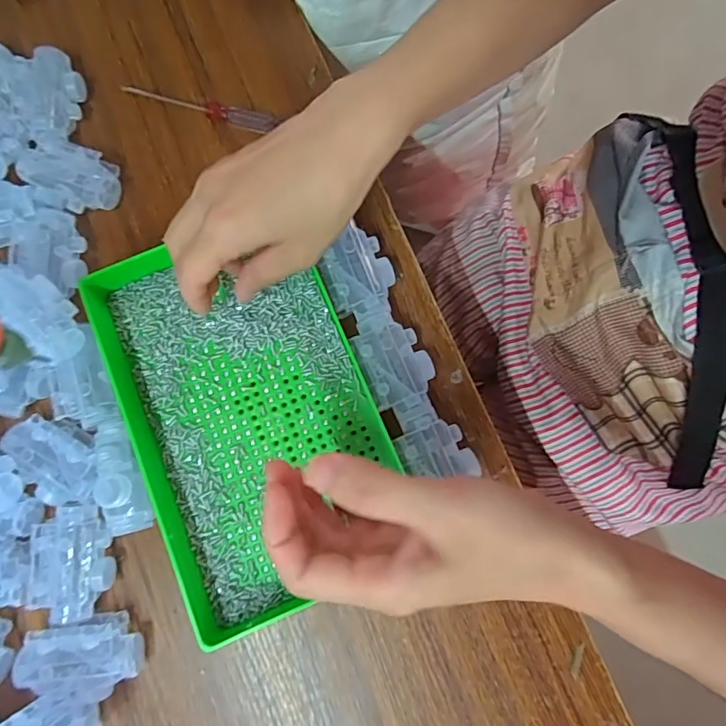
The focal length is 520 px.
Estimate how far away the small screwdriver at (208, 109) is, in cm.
39.6
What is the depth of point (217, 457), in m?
0.326
